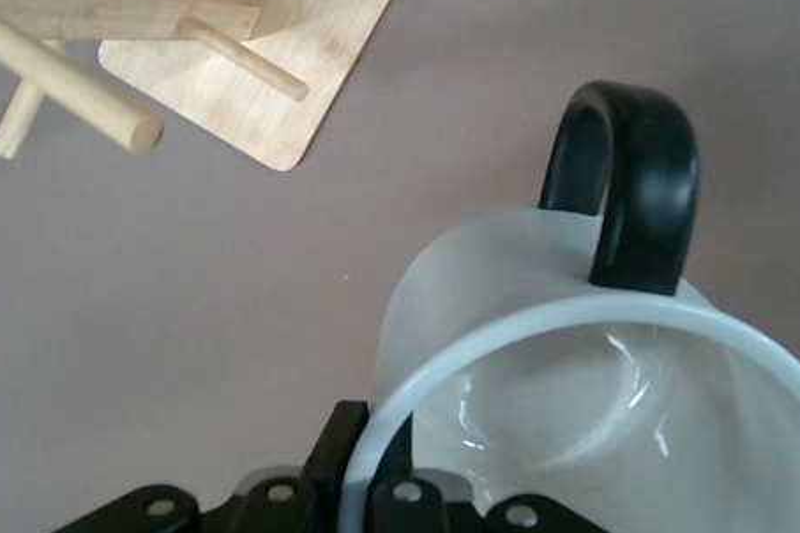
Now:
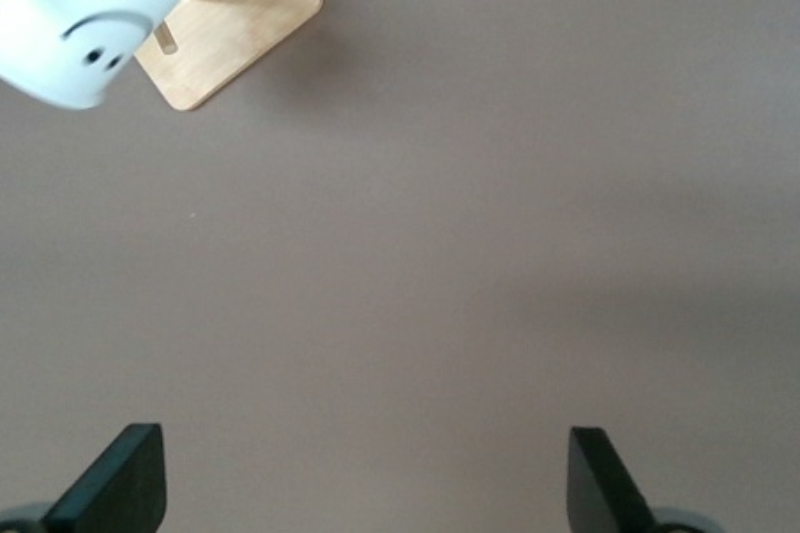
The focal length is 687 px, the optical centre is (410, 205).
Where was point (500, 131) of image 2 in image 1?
[658, 35]
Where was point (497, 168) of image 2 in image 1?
[670, 79]
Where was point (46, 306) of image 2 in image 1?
[233, 432]
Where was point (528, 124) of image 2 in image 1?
[688, 13]
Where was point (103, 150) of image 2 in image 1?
[221, 248]
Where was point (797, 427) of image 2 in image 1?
out of view
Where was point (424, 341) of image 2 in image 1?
hidden
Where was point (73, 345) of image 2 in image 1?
[279, 460]
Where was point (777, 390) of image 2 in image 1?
out of view
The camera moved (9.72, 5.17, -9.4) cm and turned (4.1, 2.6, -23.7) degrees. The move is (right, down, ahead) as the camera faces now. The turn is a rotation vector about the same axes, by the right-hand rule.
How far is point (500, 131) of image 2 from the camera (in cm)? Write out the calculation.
Same point in image 1: (658, 35)
Lens distortion: small
With the camera's turn undone = (658, 35) rotated by (-4.1, -2.6, 23.7) degrees = (658, 191)
Disparity in x = 658 − 500 = 158 px
Pixels from centre = 658 − 410 = 248 px
Depth = (focal length × move right − pixels from centre × move ahead) / disparity = (687 × 9.72 − 248 × (-9.4)) / 158 = (6677.64 − (-2331.2)) / 158 = 9008.84 / 158 = 57.0 cm
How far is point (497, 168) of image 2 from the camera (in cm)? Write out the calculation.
Same point in image 1: (670, 79)
Lens distortion: small
With the camera's turn undone = (670, 79) rotated by (-4.1, -2.6, 23.7) degrees = (653, 235)
Disparity in x = 653 − 497 = 156 px
Pixels from centre = 653 − 410 = 243 px
Depth = (focal length × move right − pixels from centre × move ahead) / disparity = (687 × 9.72 − 243 × (-9.4)) / 156 = (6677.64 − (-2284.2)) / 156 = 8961.84 / 156 = 57.4 cm
